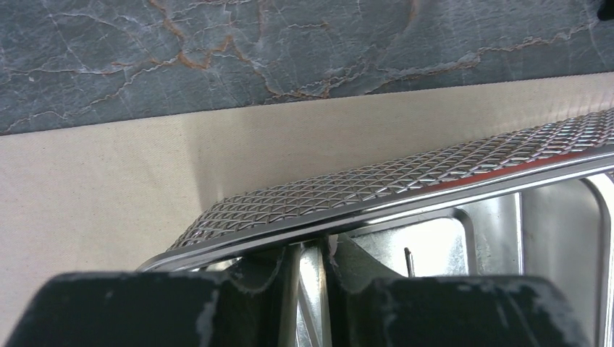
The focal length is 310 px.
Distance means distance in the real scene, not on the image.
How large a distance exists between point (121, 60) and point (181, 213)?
7.6 cm

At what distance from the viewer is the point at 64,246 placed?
0.160m

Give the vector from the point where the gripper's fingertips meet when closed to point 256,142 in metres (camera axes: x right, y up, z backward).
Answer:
(-0.025, 0.034, -0.001)

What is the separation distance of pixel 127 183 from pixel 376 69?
0.132 meters

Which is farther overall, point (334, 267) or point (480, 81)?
point (480, 81)

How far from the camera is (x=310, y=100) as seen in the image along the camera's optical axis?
0.481 feet

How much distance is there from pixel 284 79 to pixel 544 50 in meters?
0.121

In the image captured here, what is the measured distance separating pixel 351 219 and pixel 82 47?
0.140 meters

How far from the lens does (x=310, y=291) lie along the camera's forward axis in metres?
0.157

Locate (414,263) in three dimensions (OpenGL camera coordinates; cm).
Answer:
(5.2, -4.5, -15.7)

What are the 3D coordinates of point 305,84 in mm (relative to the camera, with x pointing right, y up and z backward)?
(-3, 41, -145)

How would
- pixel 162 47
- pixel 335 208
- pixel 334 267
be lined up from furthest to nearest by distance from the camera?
1. pixel 162 47
2. pixel 335 208
3. pixel 334 267

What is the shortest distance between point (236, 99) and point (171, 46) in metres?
0.036

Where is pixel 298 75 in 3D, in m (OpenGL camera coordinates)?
(-0.006, 0.045, -0.143)

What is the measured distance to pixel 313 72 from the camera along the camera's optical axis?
143mm

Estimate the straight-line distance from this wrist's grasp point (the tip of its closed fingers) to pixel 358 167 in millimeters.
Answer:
34

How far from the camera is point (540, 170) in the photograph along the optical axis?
92mm

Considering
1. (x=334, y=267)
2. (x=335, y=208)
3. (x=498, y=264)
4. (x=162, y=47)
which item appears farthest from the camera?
(x=498, y=264)

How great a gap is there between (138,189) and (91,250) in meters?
0.043

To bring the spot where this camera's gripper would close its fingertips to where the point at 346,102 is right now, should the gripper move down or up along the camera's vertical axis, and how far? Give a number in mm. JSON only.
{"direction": "up", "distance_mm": 53}

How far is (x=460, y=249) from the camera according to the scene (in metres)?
0.156

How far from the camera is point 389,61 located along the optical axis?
0.469ft

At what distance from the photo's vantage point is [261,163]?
0.503 feet

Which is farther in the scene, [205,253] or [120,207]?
[120,207]

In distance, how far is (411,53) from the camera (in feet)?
0.466

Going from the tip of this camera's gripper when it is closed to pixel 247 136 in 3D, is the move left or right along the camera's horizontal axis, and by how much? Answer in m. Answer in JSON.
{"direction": "left", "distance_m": 0.029}
